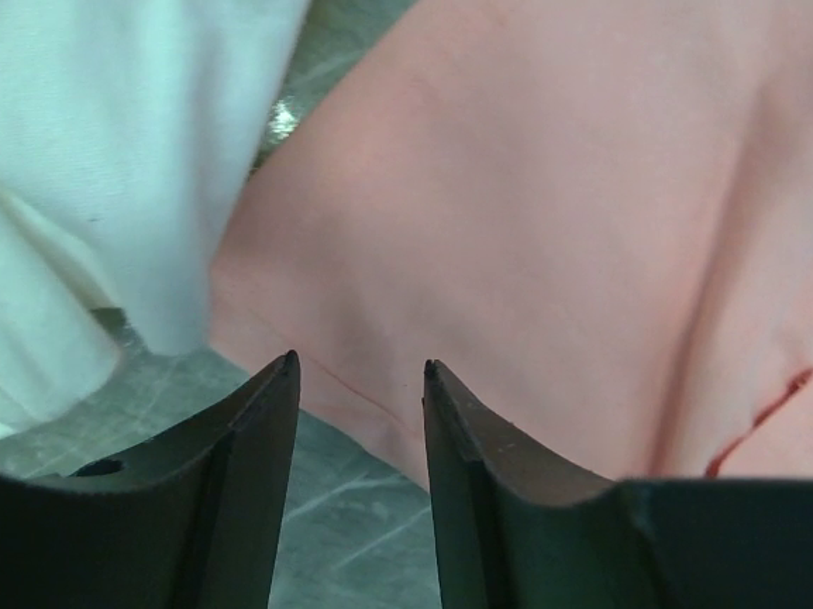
| the pink cloth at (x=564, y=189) horizontal offset from tool tip | Right: 7 cm. |
